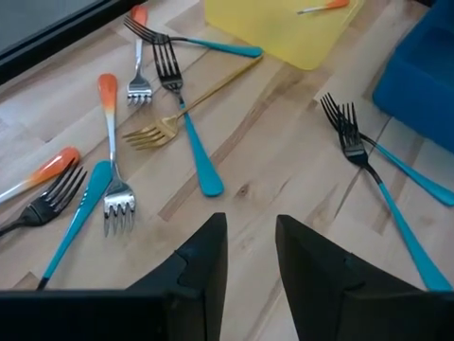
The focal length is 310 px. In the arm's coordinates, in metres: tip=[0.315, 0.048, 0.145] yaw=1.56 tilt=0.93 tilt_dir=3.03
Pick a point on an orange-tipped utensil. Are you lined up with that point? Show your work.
Orange-tipped utensil: at (53, 167)
Where the gripper would land, going straight down: (213, 304)
Error right in the picture: about -0.149 m
Error up in the picture: about 0.113 m
Picture right, in the arm's axes = (cos(yaw), sin(yaw)) = (cos(1.56), sin(1.56)) = (0.011, 1.000)
Picture up, in the arm's axes = (-sin(yaw), cos(yaw)) = (-1.000, 0.011)
Move = error right * picture right + error up * picture up = -0.149 * (0.011, 1.000) + 0.113 * (-1.000, 0.011) = (-0.115, -0.148) m
Goal = tip + move = (0.315, 0.048) + (-0.115, -0.148) = (0.200, -0.100) m
Distance to move = sqrt((-0.115)^2 + (-0.148)^2) = 0.187 m
Lined up (within 0.02 m)? 0.187 >= 0.02, so no
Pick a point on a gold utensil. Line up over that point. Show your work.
Gold utensil: at (151, 136)
Where the gripper would land, going straight down: (213, 304)
Error right in the picture: about -0.066 m
Error up in the picture: about 0.156 m
Picture right, in the arm's axes = (cos(yaw), sin(yaw)) = (cos(1.56), sin(1.56)) = (0.011, 1.000)
Picture up, in the arm's axes = (-sin(yaw), cos(yaw)) = (-1.000, 0.011)
Move = error right * picture right + error up * picture up = -0.066 * (0.011, 1.000) + 0.156 * (-1.000, 0.011) = (-0.157, -0.064) m
Goal = tip + move = (0.315, 0.048) + (-0.157, -0.064) = (0.158, -0.016) m
Distance to move = sqrt((-0.157)^2 + (-0.064)^2) = 0.170 m
Lined up before the move (within 0.02 m)? 0.170 >= 0.02, so no
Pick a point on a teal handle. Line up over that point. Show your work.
Teal handle: at (435, 278)
Where the gripper would land, going straight down: (213, 304)
Error right in the picture: about 0.194 m
Error up in the picture: about 0.022 m
Picture right, in the arm's axes = (cos(yaw), sin(yaw)) = (cos(1.56), sin(1.56)) = (0.011, 1.000)
Picture up, in the arm's axes = (-sin(yaw), cos(yaw)) = (-1.000, 0.011)
Move = error right * picture right + error up * picture up = 0.194 * (0.011, 1.000) + 0.022 * (-1.000, 0.011) = (-0.020, 0.194) m
Goal = tip + move = (0.315, 0.048) + (-0.020, 0.194) = (0.295, 0.242) m
Distance to move = sqrt((-0.020)^2 + 0.194^2) = 0.195 m
Lined up before the move (within 0.02 m)? 0.195 >= 0.02, so no
